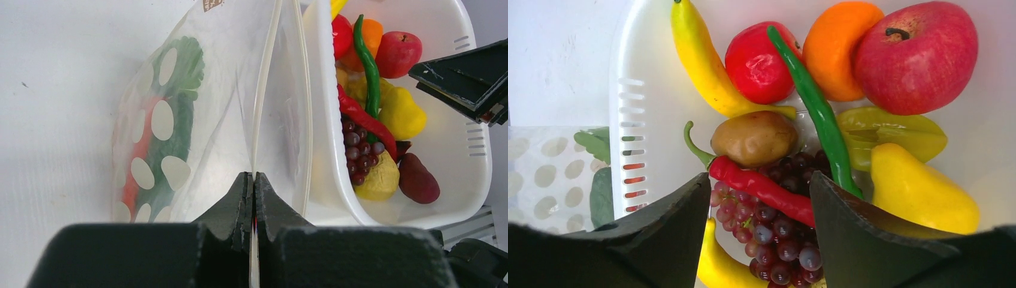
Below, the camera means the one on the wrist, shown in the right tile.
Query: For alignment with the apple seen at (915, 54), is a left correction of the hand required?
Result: Nope.
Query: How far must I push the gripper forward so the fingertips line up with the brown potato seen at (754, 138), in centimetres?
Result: For the fingertips to be even with the brown potato seen at (754, 138), the arm must advance 7.9 centimetres.
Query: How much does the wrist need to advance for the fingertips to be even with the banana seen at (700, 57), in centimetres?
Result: The gripper's remaining advance to be level with the banana seen at (700, 57) is 12.8 centimetres.
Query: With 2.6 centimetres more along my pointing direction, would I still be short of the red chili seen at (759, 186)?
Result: Yep.
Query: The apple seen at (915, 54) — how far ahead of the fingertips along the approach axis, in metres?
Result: Measured along the approach axis, the fingertips are short of the apple seen at (915, 54) by 0.067 metres.
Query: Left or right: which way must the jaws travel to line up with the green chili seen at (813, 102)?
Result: Measured against the claw, the green chili seen at (813, 102) lies right.
